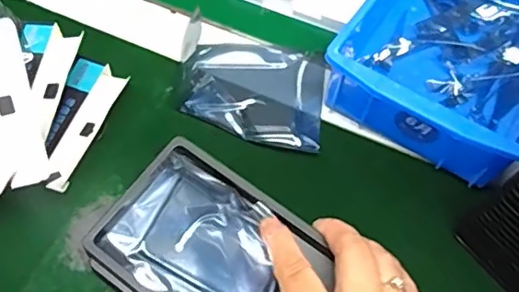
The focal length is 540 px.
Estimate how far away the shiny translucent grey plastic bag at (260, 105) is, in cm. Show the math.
Endpoints: (178, 98), (323, 98)
Real size ≈ 10.6 cm
Size in pixels = 323 - 178 = 145 px
Depth = focal length × real size / size in pixels = 540 × 10.6 / 145 = 39.5 cm
